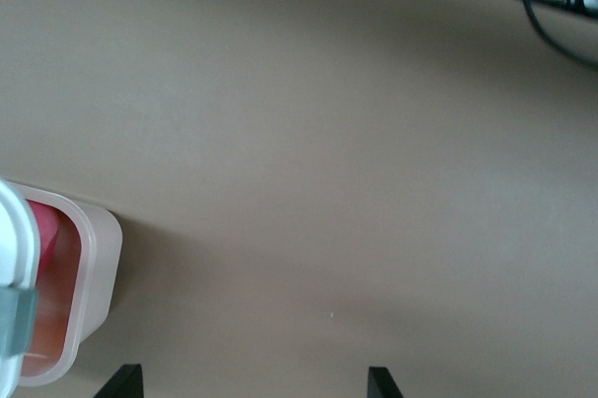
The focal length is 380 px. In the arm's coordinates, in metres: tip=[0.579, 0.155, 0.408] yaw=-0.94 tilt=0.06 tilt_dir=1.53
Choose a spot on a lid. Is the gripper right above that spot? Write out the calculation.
Lid: pixel (2, 233)
Where the gripper would land: (287, 255)
Offset right in the image: about -0.248 m
Offset up in the image: about 0.052 m
Image right, in the arm's axes = (cos(yaw), sin(yaw)) = (cos(-0.94), sin(-0.94)) = (0.590, -0.808)
Image up, in the arm's axes = (-sin(yaw), cos(yaw)) = (0.808, 0.590)
Move = offset right * image right + offset up * image up = -0.248 * (0.590, -0.808) + 0.052 * (0.808, 0.590) = (-0.104, 0.231) m
New position = tip + move = (0.579, 0.155) + (-0.104, 0.231) = (0.475, 0.386) m
Length of the move = sqrt((-0.104)^2 + 0.231^2) = 0.253 m
Lined up (within 0.02 m)? 0.253 >= 0.02, so no
